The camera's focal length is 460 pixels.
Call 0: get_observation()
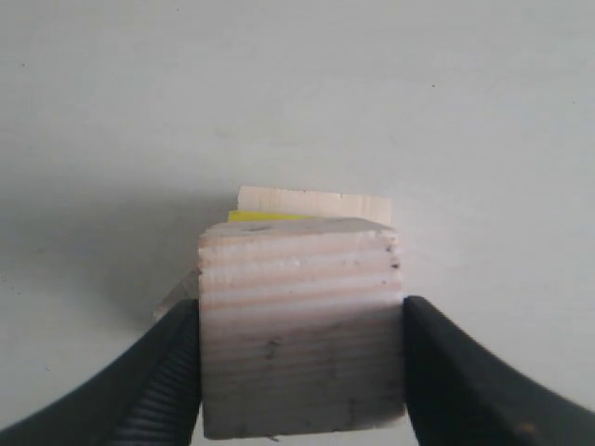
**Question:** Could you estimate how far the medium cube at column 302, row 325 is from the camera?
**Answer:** 0.104 m

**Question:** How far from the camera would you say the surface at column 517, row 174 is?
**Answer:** 0.308 m

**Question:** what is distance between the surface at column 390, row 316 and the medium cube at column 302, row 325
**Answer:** 0.021 m

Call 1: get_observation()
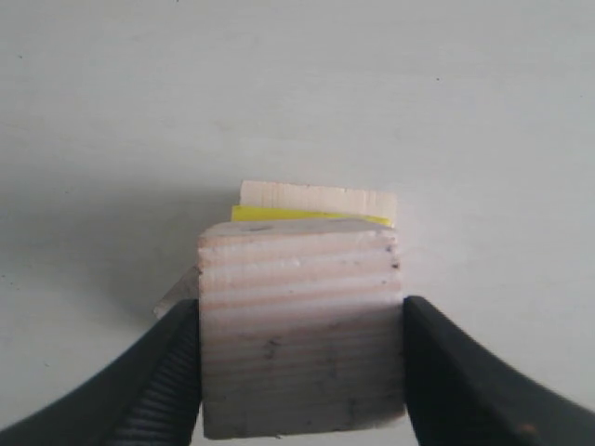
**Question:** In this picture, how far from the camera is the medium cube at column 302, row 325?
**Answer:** 0.104 m

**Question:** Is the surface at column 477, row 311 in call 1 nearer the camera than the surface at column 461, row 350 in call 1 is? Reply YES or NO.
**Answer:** NO

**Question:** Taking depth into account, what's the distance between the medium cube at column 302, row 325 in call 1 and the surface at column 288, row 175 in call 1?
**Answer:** 0.222 m

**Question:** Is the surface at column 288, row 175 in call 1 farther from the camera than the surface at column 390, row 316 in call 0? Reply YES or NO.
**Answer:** YES

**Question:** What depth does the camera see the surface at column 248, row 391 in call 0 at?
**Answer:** 0.076 m

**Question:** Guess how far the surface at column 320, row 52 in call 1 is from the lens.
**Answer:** 0.322 m

